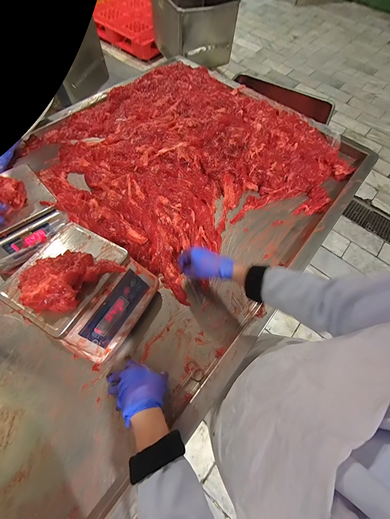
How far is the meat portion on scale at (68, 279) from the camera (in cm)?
41.9
